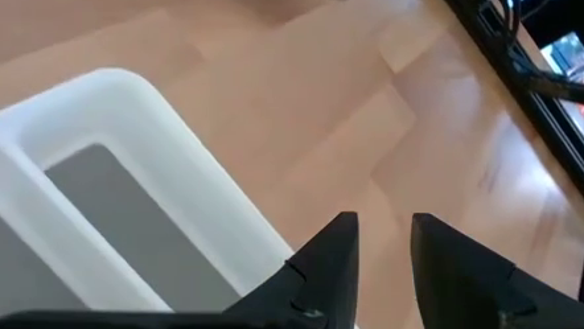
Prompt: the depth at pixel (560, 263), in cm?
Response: 45.4 cm

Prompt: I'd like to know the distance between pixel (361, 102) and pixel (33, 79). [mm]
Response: 234 mm

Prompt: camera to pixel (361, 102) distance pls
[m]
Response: 0.364 m

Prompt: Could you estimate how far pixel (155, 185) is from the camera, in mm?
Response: 241 mm

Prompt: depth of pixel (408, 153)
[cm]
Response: 37.5 cm

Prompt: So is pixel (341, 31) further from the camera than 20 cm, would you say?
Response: Yes

